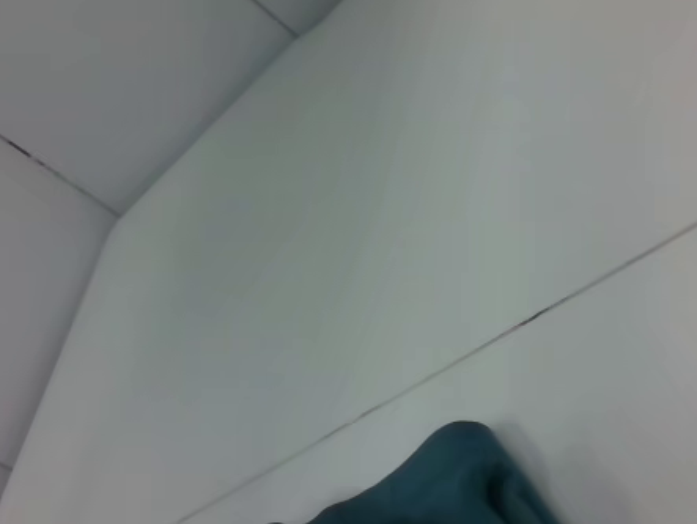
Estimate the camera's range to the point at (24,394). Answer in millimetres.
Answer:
1073 mm
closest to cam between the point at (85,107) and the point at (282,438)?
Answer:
The point at (282,438)
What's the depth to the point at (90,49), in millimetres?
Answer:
1072 mm
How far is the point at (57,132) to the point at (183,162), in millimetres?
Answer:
154 mm
